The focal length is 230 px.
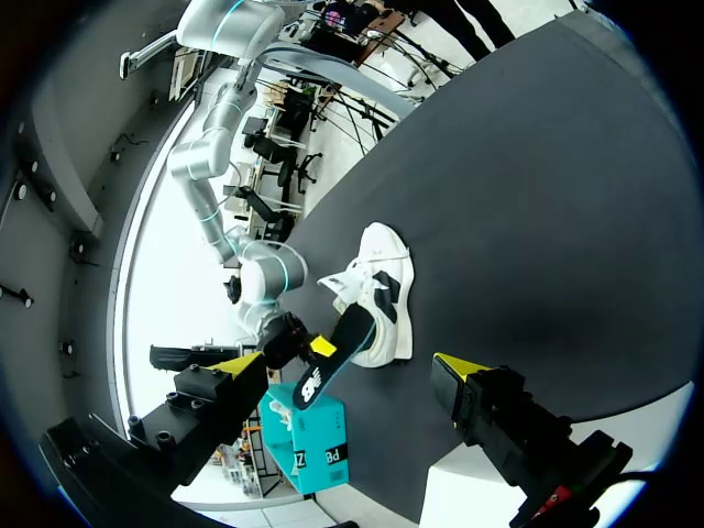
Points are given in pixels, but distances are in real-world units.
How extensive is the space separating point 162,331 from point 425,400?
3.414 metres

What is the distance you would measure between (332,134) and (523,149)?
3123mm

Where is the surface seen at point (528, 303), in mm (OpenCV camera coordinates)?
(243, 45, 245)

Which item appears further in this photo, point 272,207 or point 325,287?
point 272,207

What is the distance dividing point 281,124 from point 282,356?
510.8 cm

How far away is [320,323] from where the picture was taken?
735mm

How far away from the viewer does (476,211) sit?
330mm

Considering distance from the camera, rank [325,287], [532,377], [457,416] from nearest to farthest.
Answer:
1. [457,416]
2. [532,377]
3. [325,287]

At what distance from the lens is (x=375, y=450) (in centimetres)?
43.4

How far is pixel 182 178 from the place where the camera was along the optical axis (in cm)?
48.9

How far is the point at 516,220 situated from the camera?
27.1cm

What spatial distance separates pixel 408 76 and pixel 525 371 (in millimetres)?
2409

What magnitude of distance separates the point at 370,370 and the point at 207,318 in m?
3.062

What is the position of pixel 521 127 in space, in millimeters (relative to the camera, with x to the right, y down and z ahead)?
(284, -235, 248)

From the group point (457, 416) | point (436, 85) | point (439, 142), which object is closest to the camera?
point (457, 416)

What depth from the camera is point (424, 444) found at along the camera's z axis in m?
0.334

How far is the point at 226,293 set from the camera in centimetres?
298.8

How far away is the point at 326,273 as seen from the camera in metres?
0.738

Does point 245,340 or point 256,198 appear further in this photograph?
point 245,340

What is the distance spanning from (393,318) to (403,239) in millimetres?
168

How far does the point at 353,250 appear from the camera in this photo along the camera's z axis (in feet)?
2.046

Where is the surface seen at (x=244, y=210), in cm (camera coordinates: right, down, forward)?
(-167.0, -94.0, 334.9)

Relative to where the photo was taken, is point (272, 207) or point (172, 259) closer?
point (172, 259)
